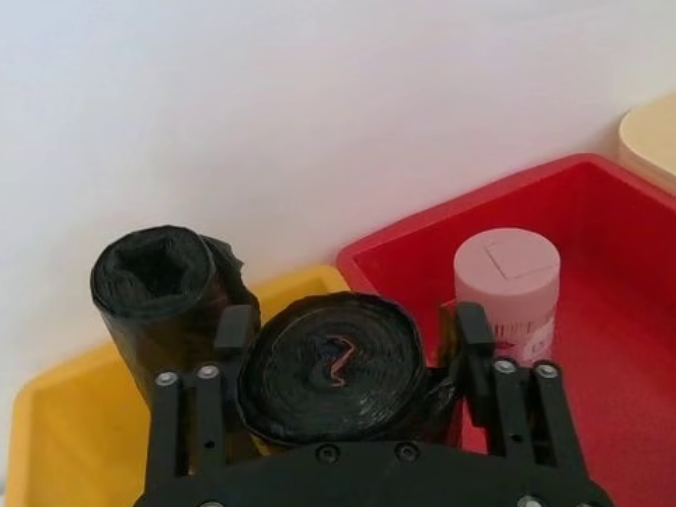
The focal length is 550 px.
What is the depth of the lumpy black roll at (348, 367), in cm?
15.5
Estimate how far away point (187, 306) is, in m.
0.17
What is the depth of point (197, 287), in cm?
17.2
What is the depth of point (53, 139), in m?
0.23
